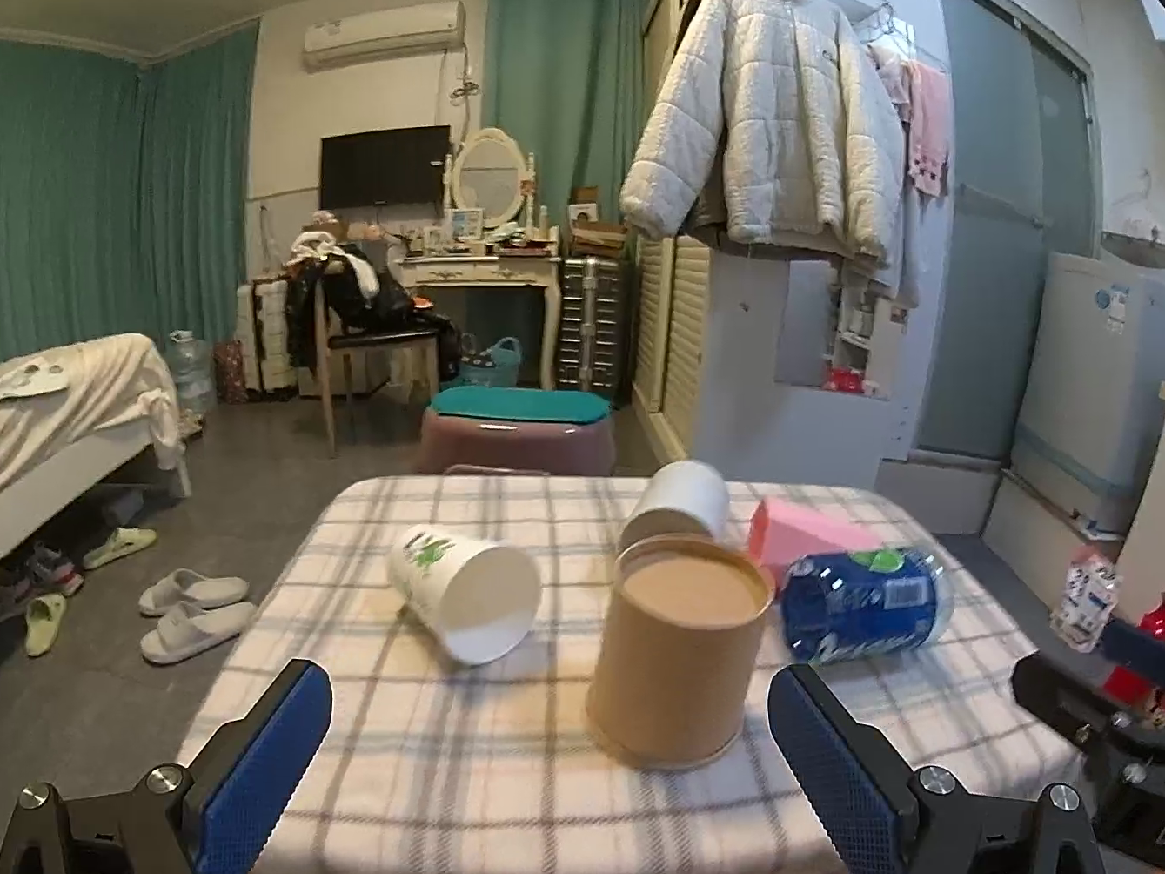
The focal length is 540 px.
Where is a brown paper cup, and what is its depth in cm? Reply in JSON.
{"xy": [686, 615], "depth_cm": 21.1}
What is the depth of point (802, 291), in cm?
129.4
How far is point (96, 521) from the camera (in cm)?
132.4
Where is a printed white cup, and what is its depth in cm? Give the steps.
Location: (473, 592)
Edges: (444, 649), (474, 538)
Apparent size = sqrt((474 - 444)^2 + (649 - 538)^2) = 115 px
Actual size: about 6.2 cm
Distance = focal length * actual size / apparent size = 540 * 6.2 / 115 = 29.1 cm
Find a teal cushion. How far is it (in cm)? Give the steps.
Location: (488, 403)
Edges: (433, 400), (609, 409)
Apparent size = sqrt((609 - 433)^2 + (409 - 400)^2) = 176 px
Actual size: about 31.0 cm
Distance = focal length * actual size / apparent size = 540 * 31.0 / 176 = 95.1 cm
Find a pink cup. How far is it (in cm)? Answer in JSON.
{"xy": [787, 533], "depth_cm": 34.1}
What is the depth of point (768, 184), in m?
0.878
